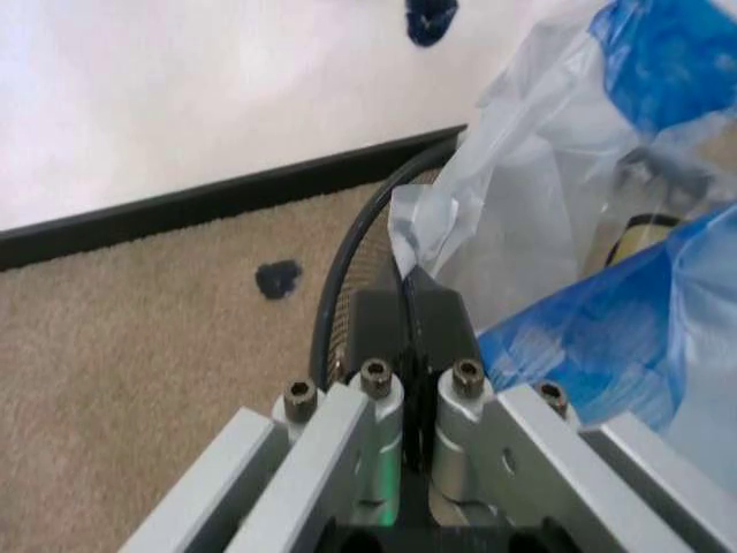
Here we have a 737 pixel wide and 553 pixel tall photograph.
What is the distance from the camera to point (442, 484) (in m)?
0.094

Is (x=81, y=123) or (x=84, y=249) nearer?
(x=81, y=123)

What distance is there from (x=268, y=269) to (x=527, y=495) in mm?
472

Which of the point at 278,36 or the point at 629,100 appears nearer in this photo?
the point at 629,100

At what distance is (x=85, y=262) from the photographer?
526 millimetres

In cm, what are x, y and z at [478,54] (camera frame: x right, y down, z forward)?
(14.7, -22.0, 48.9)

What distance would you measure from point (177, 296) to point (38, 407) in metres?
0.175

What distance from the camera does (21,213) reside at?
48.3cm

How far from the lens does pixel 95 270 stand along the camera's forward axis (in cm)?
51.9

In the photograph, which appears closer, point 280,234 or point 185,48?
point 185,48

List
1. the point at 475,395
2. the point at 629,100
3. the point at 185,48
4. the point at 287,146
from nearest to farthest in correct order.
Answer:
the point at 475,395
the point at 629,100
the point at 185,48
the point at 287,146

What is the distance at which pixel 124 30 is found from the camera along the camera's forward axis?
0.379 meters

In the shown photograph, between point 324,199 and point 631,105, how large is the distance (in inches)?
17.00

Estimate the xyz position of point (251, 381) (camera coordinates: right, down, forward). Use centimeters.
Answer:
(-13.6, 9.2, 44.1)

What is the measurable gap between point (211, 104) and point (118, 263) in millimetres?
228

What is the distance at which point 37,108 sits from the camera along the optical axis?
408 millimetres

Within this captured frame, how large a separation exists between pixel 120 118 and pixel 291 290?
0.251 m

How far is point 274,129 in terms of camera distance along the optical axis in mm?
489

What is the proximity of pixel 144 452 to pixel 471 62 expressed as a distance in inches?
20.84

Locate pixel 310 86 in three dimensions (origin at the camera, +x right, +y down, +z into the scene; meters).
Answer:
(-0.070, -0.178, 0.464)

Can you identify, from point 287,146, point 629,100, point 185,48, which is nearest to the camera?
point 629,100

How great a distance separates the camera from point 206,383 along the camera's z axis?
1.450 ft

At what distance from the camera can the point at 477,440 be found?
0.084 metres
